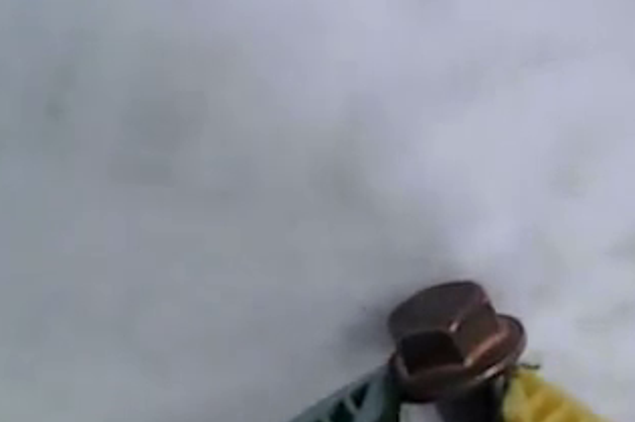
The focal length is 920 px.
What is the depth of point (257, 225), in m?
0.12
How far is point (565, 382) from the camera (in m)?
0.13
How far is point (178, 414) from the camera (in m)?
0.12
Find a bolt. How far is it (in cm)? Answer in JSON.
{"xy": [456, 338], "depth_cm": 11.4}
